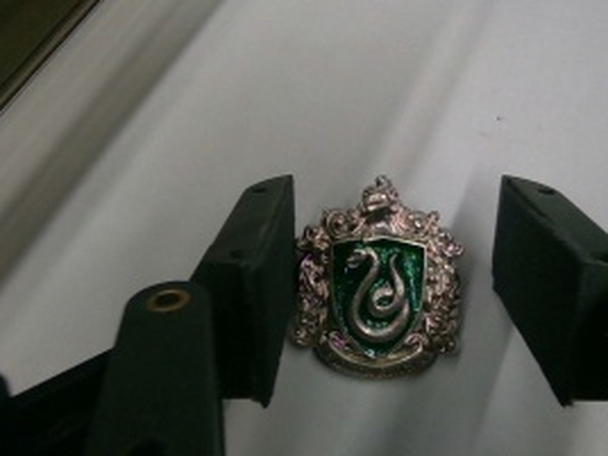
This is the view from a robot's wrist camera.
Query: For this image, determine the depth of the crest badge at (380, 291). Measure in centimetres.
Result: 9.9 cm
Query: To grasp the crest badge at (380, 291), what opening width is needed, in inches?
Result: 1.3 in
